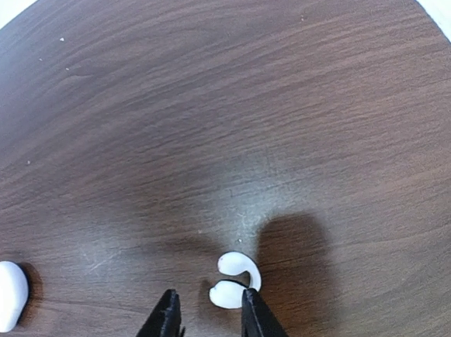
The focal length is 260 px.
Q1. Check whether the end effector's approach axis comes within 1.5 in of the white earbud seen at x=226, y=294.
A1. yes

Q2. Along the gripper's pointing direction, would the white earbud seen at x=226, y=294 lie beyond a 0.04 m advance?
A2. no

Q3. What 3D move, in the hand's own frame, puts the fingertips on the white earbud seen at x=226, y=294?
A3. 0.3 in right, then 1.0 in down, then 0.9 in forward

